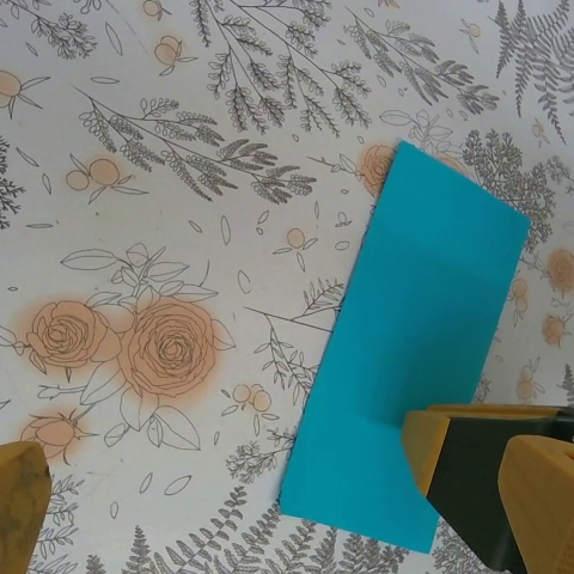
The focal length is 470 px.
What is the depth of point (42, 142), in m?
0.18
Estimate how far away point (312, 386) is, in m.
0.23
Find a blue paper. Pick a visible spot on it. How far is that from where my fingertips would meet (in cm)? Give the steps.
Where the fingertips would meet: pixel (273, 462), depth: about 9.3 cm
Blue paper: pixel (414, 331), depth: about 24.9 cm
Forward = object depth - fingertip depth = 24.9 - 9.3 = 15.6 cm
Right of the fingertips: about 7.8 cm
Down from the fingertips: about -1.1 cm
Distance = sqrt(forward^2 + right^2 + down^2) = sqrt(15.6^2 + 7.8^2 + (-1.1)^2) = 17.5 cm
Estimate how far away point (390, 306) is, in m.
0.24
